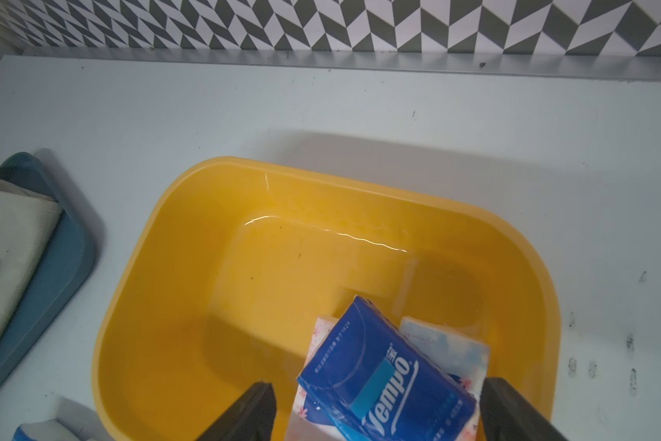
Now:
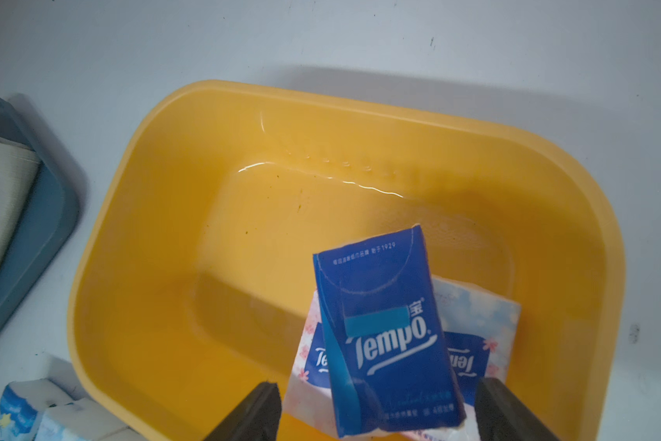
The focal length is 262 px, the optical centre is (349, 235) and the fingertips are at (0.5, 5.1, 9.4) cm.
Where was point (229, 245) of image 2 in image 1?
[235, 289]
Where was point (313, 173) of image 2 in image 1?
[312, 225]
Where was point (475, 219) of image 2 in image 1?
[452, 267]
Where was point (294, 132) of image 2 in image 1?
[295, 195]
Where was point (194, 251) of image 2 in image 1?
[204, 296]
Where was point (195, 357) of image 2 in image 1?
[202, 394]
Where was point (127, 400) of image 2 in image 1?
[142, 437]
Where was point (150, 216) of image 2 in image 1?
[167, 267]
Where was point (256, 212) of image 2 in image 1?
[260, 260]
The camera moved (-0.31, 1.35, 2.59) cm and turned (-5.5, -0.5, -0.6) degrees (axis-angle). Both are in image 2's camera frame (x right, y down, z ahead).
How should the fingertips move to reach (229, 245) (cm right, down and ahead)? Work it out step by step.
In image 1: (235, 289)
Lens distortion: small, but non-square pixels can throw off triangulation
Depth by eye ≈ 20.0 cm
Right of the camera = (x - centre x) * depth / focal length = (229 - 349) * 20.0 / 262 = -9.2 cm
Down from the camera = (y - centre y) * depth / focal length = (245 - 235) * 20.0 / 262 = 0.8 cm
Offset = (right, down, depth) - fingertips = (-9.2, 0.8, 20.0) - (0.5, 5.1, 9.4) = (-9.7, -4.3, 10.6) cm
If I closed now, would that point be between the fingertips? no
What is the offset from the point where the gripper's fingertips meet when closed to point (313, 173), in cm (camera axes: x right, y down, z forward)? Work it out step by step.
In image 1: (312, 225)
Lens distortion: small, but non-square pixels can throw off triangulation
Depth by eye ≈ 19.1 cm
Right of the camera ≈ -2.6 cm
Down from the camera ≈ -4.3 cm
Offset = (right, down, depth) - fingertips = (-2.6, -4.3, 19.1) - (0.5, 5.1, 9.4) = (-3.1, -9.4, 9.7) cm
If I closed now, would that point be between the fingertips? no
